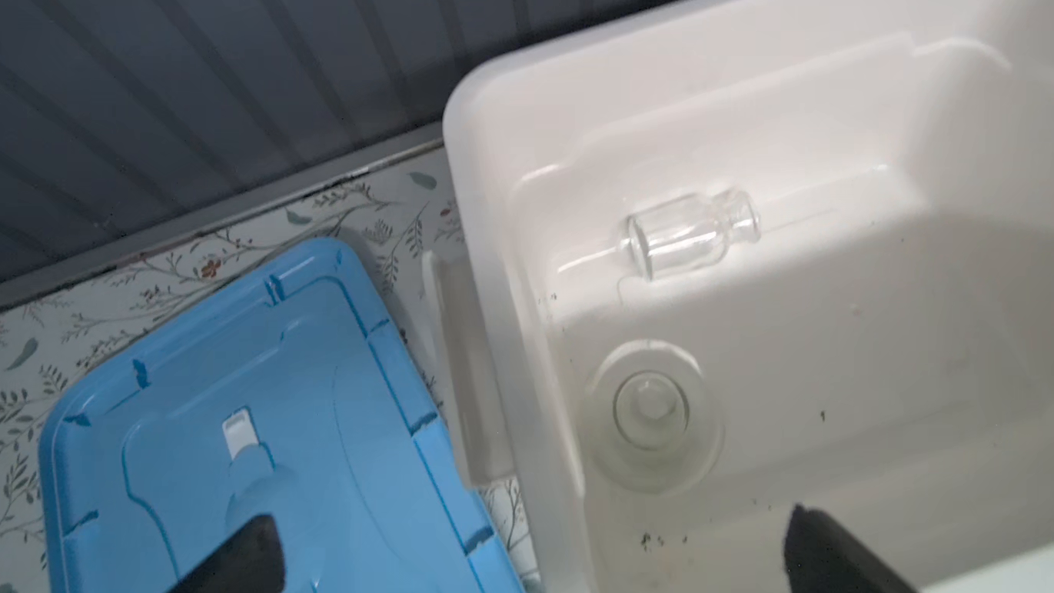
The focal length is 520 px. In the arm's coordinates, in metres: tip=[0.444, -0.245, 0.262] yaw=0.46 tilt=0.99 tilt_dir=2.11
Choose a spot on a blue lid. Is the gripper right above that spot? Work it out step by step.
Blue lid: at (265, 408)
Going straight down, the gripper lands at: (558, 553)
Error right in the image ≈ -0.213 m
Error up in the image ≈ 0.088 m
Image right, in the arm's axes = (cos(yaw), sin(yaw)) = (cos(0.46), sin(0.46)) = (0.896, 0.444)
Image up, in the arm's axes = (-sin(yaw), cos(yaw)) = (-0.444, 0.896)
Move = error right × image right + error up × image up = -0.213 × (0.896, 0.444) + 0.088 × (-0.444, 0.896) = (-0.230, -0.016) m
Goal = tip + move = (0.444, -0.245) + (-0.230, -0.016) = (0.214, -0.261) m
Length of the move = √((-0.230)² + (-0.016)²) = 0.231 m
Lined up (within 0.02 m)? 0.231 ≥ 0.02, so no
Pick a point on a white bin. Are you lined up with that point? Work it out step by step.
White bin: at (977, 347)
Going straight down, the gripper lands at: (558, 553)
Error right in the image ≈ 0.255 m
Error up in the image ≈ 0.104 m
Image right, in the arm's axes = (cos(yaw), sin(yaw)) = (cos(0.46), sin(0.46)) = (0.896, 0.444)
Image up, in the arm's axes = (-sin(yaw), cos(yaw)) = (-0.444, 0.896)
Move = error right × image right + error up × image up = 0.255 × (0.896, 0.444) + 0.104 × (-0.444, 0.896) = (0.182, 0.206) m
Goal = tip + move = (0.444, -0.245) + (0.182, 0.206) = (0.626, -0.039) m
Length of the move = √(0.182² + 0.206²) = 0.275 m
Lined up (within 0.02 m)? 0.275 ≥ 0.02, so no
